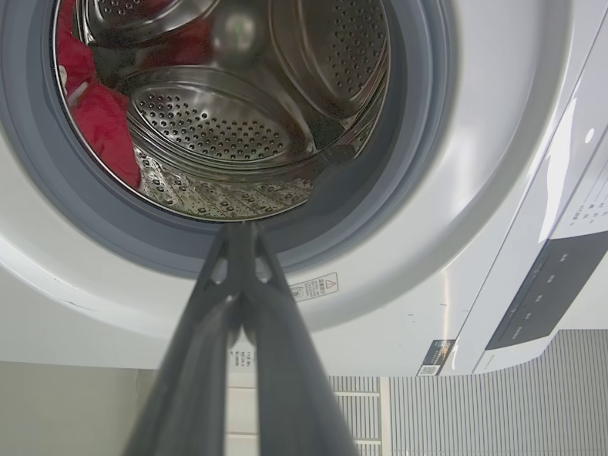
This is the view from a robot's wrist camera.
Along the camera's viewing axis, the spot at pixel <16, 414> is 72.8 centimeters out.
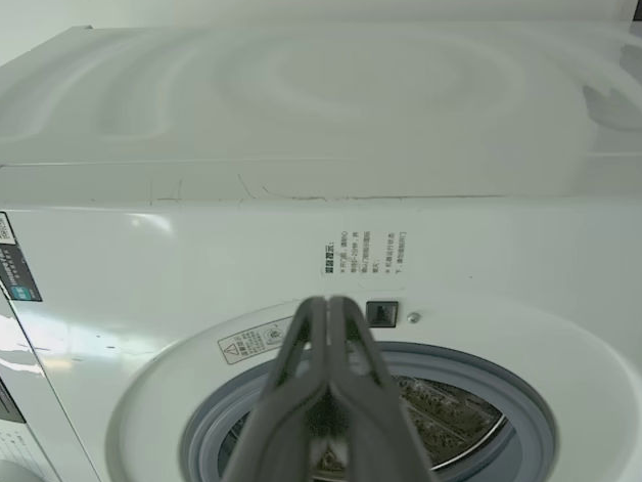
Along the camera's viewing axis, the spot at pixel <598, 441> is 44.0 centimeters out.
